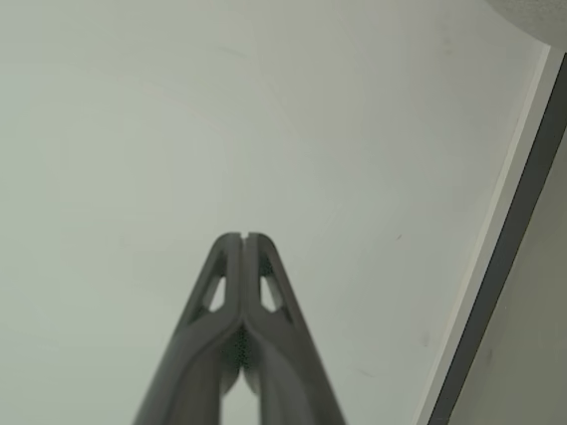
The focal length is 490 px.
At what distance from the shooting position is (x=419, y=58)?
63.4cm

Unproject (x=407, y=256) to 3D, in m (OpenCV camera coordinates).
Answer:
(0.187, 0.068, 0.760)

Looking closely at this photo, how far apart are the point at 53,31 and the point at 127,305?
16.11 inches

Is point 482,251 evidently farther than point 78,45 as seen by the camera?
Yes

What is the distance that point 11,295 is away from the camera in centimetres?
71.9

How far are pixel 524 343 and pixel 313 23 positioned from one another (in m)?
0.583

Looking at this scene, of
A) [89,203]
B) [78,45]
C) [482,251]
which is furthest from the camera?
[482,251]

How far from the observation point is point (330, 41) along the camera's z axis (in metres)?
0.612

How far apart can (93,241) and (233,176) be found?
23.0 cm

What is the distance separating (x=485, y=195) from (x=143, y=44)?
521 mm

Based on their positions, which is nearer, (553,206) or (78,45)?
(78,45)

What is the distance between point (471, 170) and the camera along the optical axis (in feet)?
2.327

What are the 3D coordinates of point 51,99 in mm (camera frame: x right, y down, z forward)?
(-300, -146, 604)

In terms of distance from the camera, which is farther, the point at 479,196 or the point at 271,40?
the point at 479,196

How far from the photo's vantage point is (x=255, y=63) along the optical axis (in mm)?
613

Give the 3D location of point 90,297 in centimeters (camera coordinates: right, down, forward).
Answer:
(-30.3, 13.2, 73.6)

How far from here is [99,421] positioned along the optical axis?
848mm

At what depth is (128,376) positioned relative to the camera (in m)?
0.810

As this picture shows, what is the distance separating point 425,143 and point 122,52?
0.419m

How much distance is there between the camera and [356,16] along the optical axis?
0.602 metres

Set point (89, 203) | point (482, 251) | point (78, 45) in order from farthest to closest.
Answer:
point (482, 251)
point (89, 203)
point (78, 45)

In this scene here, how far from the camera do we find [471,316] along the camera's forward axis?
814 millimetres

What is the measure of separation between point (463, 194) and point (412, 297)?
0.185 m
